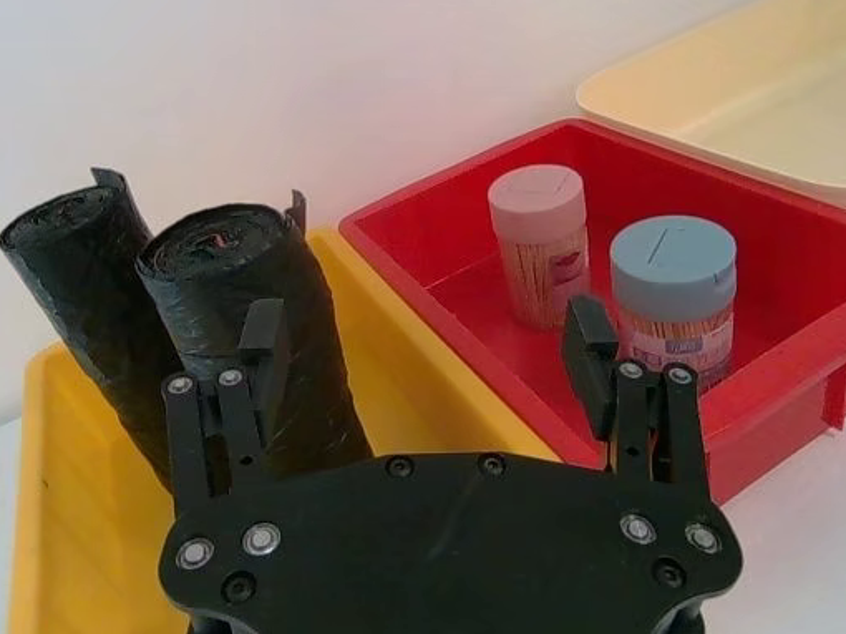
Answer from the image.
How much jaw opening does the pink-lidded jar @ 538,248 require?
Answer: Close to 0.047 metres.
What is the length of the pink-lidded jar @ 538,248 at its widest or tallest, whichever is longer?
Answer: Somewhere around 0.090 metres.
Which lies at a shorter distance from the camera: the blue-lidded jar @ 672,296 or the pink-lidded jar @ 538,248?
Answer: The blue-lidded jar, by the look of it.
